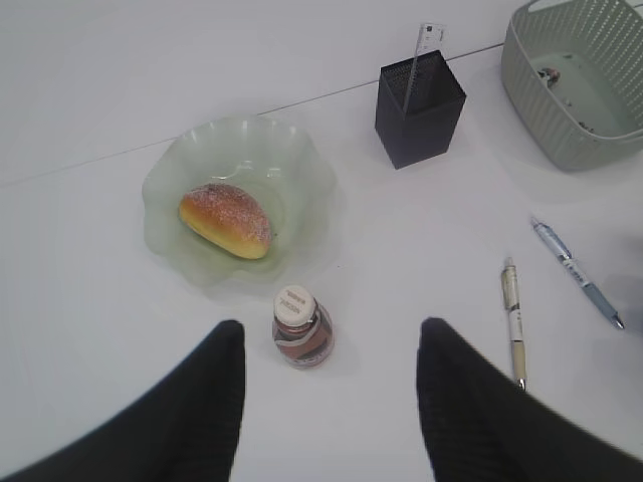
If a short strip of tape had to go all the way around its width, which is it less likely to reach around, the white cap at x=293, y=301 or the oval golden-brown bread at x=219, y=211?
the oval golden-brown bread
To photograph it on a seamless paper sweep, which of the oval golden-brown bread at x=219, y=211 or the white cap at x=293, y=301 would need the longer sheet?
the oval golden-brown bread
